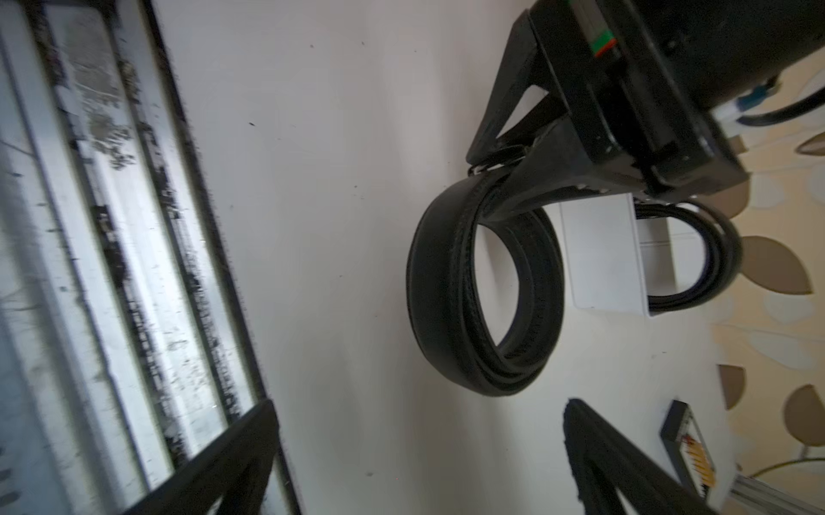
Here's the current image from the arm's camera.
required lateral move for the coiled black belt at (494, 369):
right
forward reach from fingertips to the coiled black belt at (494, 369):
5 cm
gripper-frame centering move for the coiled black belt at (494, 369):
4 cm to the right / 3 cm down
